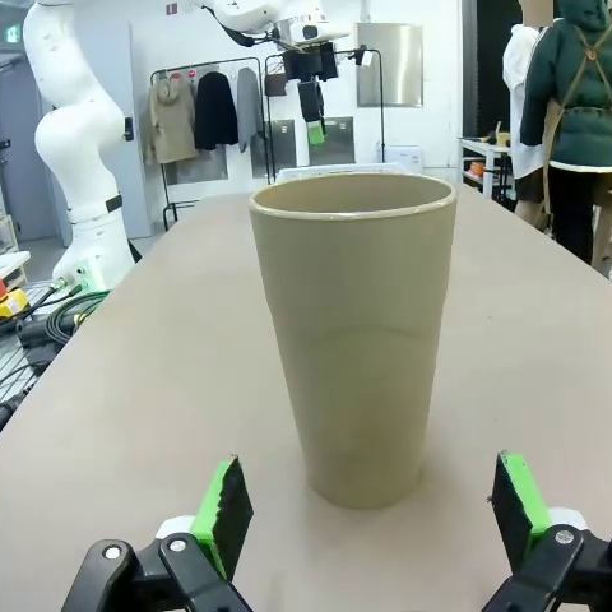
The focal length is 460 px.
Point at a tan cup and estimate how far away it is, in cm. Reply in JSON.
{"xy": [352, 245], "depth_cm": 15.6}
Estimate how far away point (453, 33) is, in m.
3.575
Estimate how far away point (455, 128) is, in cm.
397.7
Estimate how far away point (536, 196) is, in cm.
221.5
